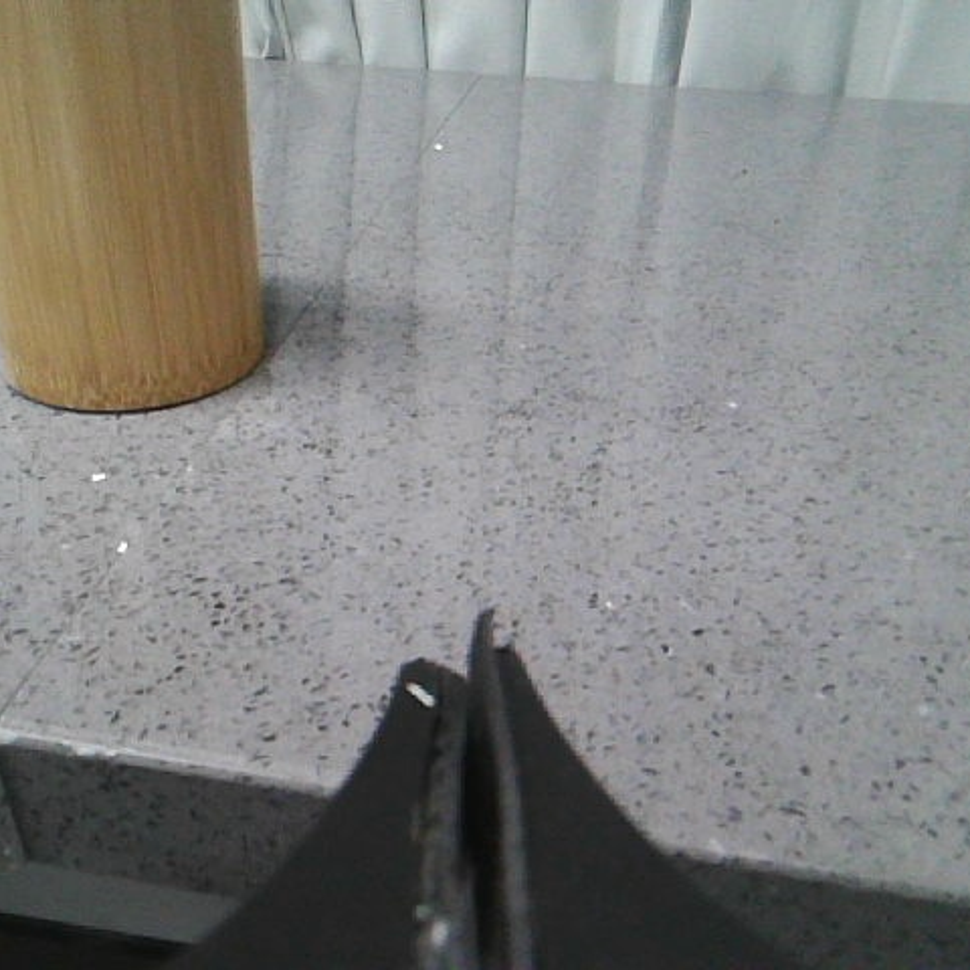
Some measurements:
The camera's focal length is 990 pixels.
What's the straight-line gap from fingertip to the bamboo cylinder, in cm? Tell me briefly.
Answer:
19.8 centimeters in a straight line.
